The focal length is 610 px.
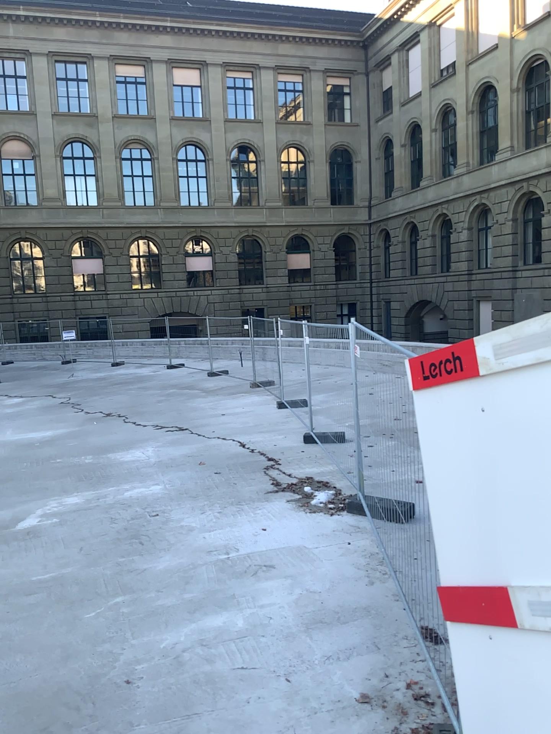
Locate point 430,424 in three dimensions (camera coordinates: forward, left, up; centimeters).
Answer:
(268, -69, -29)

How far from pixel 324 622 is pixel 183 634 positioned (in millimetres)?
980

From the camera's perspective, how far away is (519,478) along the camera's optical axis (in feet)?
7.12

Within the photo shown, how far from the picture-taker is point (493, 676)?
7.74 feet

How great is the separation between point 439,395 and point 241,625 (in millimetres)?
2568

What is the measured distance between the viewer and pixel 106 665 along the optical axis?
3879mm

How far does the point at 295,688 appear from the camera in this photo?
11.9ft

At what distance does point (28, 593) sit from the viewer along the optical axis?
4730mm

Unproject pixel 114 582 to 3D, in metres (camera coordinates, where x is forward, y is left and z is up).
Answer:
(4.88, 1.28, -1.80)

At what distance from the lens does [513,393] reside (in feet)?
7.16

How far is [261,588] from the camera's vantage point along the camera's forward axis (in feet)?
15.6

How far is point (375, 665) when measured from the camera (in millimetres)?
3799

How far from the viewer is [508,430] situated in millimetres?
2211

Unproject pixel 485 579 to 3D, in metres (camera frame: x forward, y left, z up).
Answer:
(2.37, -0.82, -0.86)
